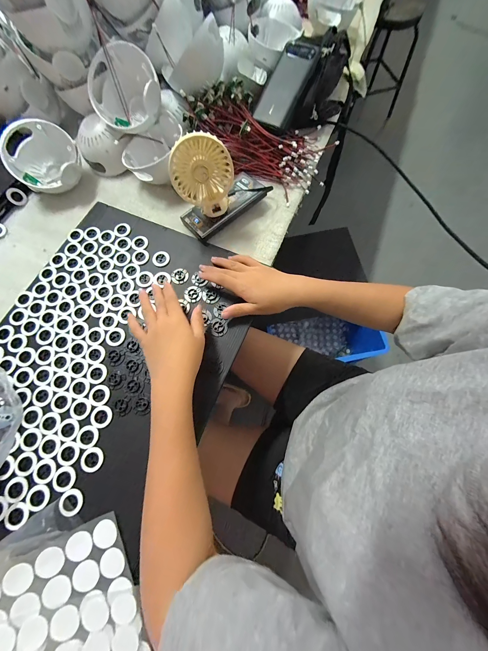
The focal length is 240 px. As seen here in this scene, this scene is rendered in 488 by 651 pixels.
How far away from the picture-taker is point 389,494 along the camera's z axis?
0.216 m

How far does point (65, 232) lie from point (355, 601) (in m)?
0.594

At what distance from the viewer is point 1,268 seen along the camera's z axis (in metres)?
0.410

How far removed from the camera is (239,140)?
44.4 centimetres

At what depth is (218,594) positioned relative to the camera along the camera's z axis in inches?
7.85

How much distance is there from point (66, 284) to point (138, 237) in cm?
13.8

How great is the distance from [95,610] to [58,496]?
126 mm

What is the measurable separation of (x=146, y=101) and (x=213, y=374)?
1.476ft

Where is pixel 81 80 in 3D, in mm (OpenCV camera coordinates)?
(-274, -413, 405)

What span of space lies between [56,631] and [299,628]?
0.274 m

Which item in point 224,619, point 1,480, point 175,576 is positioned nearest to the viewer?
point 224,619

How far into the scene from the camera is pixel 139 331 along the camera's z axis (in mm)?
313

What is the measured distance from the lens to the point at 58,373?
0.346 metres

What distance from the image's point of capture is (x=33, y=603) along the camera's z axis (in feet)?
0.844

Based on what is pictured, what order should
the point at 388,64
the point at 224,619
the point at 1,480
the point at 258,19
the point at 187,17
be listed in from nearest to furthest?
the point at 224,619, the point at 1,480, the point at 187,17, the point at 258,19, the point at 388,64

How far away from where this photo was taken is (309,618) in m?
0.181

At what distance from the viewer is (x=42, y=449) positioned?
31.4 cm

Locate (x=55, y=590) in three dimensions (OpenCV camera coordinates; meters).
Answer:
(-0.206, 0.290, 0.263)

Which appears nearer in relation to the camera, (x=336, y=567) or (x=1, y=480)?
(x=336, y=567)

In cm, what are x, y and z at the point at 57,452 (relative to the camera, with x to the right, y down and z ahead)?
(-24.3, 16.5, 31.3)

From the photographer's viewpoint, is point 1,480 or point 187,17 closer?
point 1,480

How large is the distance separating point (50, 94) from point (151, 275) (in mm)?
423

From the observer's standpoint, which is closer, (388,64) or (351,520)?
(351,520)
